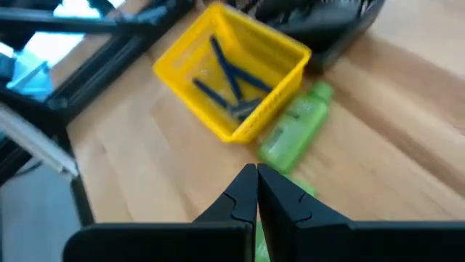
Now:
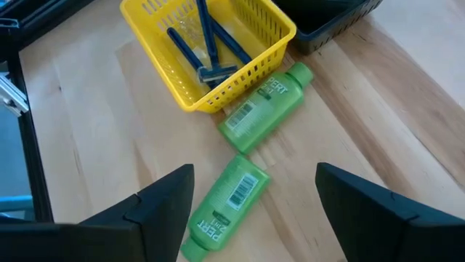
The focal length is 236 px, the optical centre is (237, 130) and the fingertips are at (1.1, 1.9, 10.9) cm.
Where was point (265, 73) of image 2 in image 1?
[287, 98]
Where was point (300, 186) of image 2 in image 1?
[348, 194]
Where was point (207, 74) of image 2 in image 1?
[235, 109]
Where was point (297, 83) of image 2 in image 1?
[321, 99]
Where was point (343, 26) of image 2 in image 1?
[348, 44]
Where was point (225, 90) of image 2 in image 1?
[257, 118]
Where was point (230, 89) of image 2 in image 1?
[261, 116]
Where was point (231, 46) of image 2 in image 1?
[251, 81]
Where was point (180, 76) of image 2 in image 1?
[213, 115]
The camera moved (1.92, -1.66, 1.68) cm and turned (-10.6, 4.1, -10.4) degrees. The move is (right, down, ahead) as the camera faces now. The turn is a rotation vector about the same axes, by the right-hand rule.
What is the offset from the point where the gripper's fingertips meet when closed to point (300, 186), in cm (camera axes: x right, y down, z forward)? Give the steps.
Match in image 1: (348, 194)
Lens distortion: small
Corrected for the turn = (348, 194) rotated by (10.6, -4.1, 10.4) degrees = (316, 164)
Parallax in y = 164 − 186 = -22 px
Pixels from centre = 164 − 130 = 34 px
Depth = (focal length × move down − pixels from centre × move ahead) / parallax = (236 × (-1.66) − 34 × 1.68) / (-22) = (-391.76 − 57.12) / (-22) = -448.88 / (-22) = 20.4 cm
Right of the camera = (x − centre x) × depth / focal length = (300 − 237) × 20.4 / 236 = 5.4 cm
Down from the camera = (y − centre y) × depth / focal length = (186 − 130) × 20.4 / 236 = 4.8 cm
From the fingertips = (right, down, depth) − fingertips = (5.4, 4.8, 20.4) − (1.1, 1.9, 10.9) = (4.3, 2.9, 9.5) cm
Between the fingers? no
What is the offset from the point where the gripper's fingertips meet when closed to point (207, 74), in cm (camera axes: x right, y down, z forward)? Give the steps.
Match in image 1: (235, 109)
Lens distortion: small
Corrected for the turn = (235, 109) rotated by (10.6, -4.1, 10.4) degrees = (226, 62)
Parallax in x = 226 − 207 = 19 px
Pixels from centre = 226 − 237 = -11 px
Depth = (focal length × move right − pixels from centre × move ahead) / parallax = (236 × 1.92 − (-11) × 1.68) / 19 = (453.12 − (-18.48)) / 19 = 471.6 / 19 = 24.8 cm
Right of the camera = (x − centre x) × depth / focal length = (207 − 237) × 24.8 / 236 = -3.2 cm
Down from the camera = (y − centre y) × depth / focal length = (74 − 130) × 24.8 / 236 = -5.9 cm
From the fingertips = (right, down, depth) − fingertips = (-3.2, -5.9, 24.8) − (1.1, 1.9, 10.9) = (-4.3, -7.8, 13.9) cm
Between the fingers? no
